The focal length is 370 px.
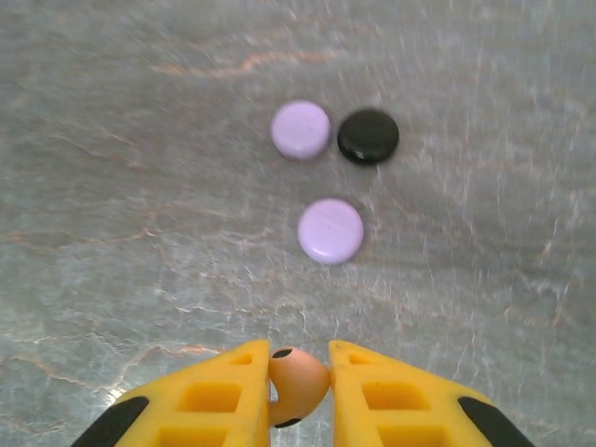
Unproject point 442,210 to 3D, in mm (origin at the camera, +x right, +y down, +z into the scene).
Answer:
(109, -7, 282)

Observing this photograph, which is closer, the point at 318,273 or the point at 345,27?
the point at 318,273

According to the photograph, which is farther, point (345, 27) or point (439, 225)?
point (345, 27)

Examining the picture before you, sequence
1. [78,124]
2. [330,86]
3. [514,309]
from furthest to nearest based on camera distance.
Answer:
[78,124] → [330,86] → [514,309]

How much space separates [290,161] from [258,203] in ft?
0.148

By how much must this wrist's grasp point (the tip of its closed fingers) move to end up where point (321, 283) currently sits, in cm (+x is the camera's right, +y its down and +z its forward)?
(1.5, 1.3, 18.5)

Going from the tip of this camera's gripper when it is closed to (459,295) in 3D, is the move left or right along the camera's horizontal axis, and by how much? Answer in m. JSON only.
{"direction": "right", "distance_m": 0.114}

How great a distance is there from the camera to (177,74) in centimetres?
35.1

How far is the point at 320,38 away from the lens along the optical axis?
1.122 feet

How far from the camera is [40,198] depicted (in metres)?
0.331

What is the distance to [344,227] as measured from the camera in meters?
0.267

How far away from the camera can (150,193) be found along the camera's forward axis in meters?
0.318

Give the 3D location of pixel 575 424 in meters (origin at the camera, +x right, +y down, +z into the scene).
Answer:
(0.176, 0.131, 0.233)

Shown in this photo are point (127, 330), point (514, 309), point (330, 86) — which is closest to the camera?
point (514, 309)

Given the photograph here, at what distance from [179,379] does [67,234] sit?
0.308 metres

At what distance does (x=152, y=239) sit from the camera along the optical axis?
1.003 feet

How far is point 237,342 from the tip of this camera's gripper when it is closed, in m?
0.195

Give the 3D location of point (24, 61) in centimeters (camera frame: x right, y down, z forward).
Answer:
(-29.3, -16.7, 38.1)

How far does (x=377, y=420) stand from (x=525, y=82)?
337 mm

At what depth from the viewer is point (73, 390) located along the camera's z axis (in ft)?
0.914

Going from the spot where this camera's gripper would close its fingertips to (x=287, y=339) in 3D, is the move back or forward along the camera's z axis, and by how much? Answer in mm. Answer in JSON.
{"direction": "forward", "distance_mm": 176}

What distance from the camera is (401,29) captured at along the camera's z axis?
1.095 feet

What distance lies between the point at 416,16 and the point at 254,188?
8.71 inches

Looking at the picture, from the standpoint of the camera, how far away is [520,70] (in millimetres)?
307

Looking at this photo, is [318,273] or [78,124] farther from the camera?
[78,124]

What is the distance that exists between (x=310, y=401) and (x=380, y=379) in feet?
0.079

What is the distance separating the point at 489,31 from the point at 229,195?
272 millimetres
